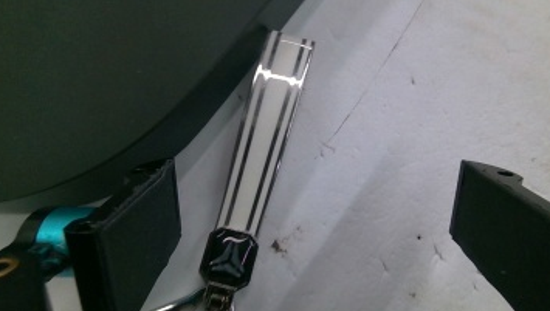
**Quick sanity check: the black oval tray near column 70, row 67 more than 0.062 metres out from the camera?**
Yes.

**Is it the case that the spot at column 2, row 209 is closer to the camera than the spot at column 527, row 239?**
No.

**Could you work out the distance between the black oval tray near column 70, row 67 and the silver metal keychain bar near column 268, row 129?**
About 0.080 metres apart.

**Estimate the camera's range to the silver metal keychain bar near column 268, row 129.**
Around 0.118 metres.

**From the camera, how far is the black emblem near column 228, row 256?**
I'd say 0.106 metres.

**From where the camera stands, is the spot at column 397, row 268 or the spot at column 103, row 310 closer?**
The spot at column 103, row 310 is nearer the lens.

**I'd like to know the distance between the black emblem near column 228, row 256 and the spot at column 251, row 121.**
Straight line: 0.046 metres.

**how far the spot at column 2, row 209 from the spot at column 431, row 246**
0.146 metres or so.

